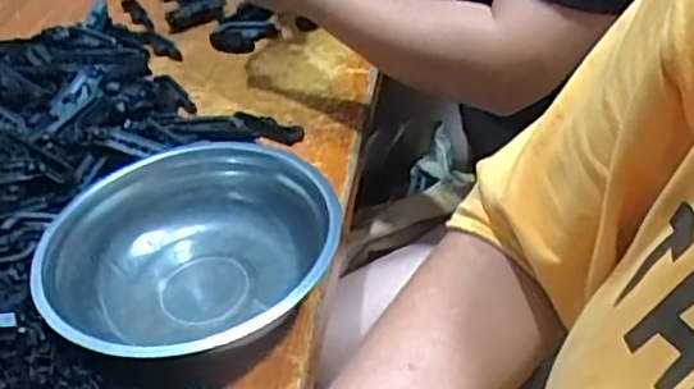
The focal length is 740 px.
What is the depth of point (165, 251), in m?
0.487
